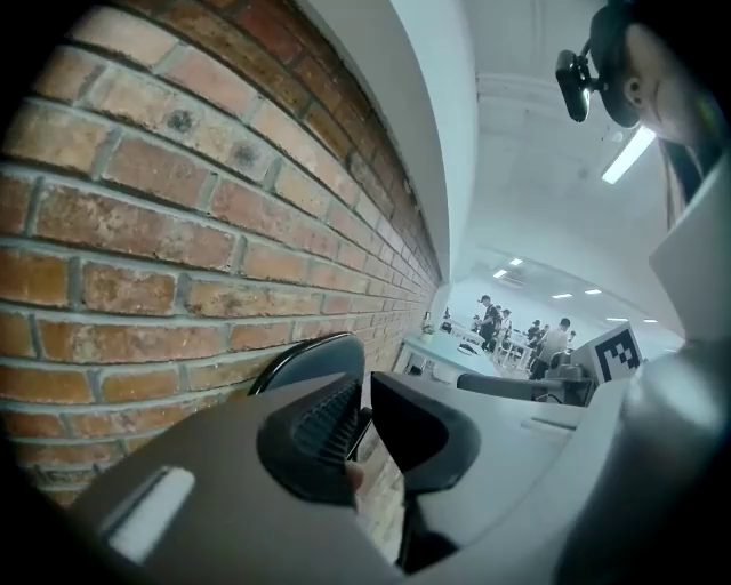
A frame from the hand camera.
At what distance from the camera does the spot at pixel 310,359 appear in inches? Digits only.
11.7
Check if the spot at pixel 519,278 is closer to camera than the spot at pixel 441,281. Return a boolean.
False
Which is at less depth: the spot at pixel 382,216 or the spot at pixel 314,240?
spot at pixel 314,240
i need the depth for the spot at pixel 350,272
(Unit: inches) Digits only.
16.2
